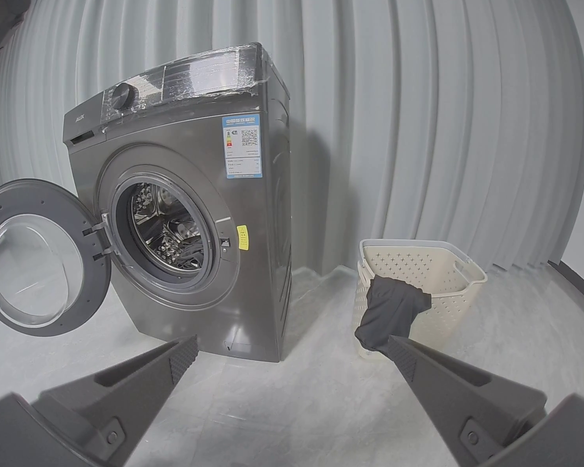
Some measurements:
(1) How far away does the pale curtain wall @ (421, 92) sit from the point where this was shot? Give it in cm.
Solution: 66.0 cm.
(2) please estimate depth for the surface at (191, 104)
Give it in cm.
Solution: 29.9 cm.
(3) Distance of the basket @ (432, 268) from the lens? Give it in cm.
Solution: 69.2 cm.
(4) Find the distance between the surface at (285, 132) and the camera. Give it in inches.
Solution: 21.9 in.
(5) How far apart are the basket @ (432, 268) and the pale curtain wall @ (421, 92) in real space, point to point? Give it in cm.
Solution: 72.4 cm.
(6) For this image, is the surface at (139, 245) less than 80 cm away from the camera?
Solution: Yes.
